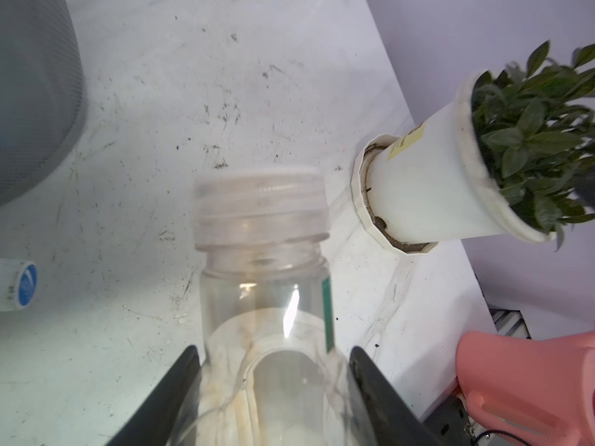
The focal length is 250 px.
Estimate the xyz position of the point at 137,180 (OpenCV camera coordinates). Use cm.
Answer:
(-15.0, -3.7, 22.0)

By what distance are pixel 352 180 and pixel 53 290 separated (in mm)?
322

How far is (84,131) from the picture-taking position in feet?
0.679

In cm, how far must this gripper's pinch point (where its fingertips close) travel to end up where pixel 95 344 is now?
17.7

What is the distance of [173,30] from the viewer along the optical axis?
0.267 meters

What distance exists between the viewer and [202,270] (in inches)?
9.01

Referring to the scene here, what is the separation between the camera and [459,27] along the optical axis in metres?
0.419

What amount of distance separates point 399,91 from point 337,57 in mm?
129

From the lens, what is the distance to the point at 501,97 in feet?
0.681

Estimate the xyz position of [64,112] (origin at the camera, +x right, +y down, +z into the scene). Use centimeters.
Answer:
(-17.6, -7.9, 17.3)

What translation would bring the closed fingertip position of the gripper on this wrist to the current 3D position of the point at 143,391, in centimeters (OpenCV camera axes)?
(-11.5, 7.7, 9.8)

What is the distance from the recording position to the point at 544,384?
29.0cm

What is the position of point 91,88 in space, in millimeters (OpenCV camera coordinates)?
(-194, -118, 216)

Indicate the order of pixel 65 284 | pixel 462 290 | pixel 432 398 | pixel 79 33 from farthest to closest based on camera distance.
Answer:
1. pixel 462 290
2. pixel 432 398
3. pixel 79 33
4. pixel 65 284

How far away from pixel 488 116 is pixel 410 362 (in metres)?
0.268

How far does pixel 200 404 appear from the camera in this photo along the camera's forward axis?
7.3cm

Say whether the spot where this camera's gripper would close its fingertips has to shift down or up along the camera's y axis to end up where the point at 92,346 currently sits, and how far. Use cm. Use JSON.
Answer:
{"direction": "down", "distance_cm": 4.1}

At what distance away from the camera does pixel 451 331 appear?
0.376m

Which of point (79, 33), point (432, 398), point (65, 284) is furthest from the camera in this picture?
point (432, 398)

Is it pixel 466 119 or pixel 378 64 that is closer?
pixel 466 119

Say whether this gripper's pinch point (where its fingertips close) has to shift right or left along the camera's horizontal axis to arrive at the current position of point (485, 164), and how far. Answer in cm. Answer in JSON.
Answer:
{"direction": "right", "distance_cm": 16.2}

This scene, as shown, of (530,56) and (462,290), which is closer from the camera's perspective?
(530,56)

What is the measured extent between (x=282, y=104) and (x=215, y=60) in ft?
0.300

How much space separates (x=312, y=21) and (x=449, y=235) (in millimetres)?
341

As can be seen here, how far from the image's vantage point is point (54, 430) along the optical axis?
0.536 feet

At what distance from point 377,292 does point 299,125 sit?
8.74 inches

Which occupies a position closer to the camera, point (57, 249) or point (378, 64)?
point (57, 249)
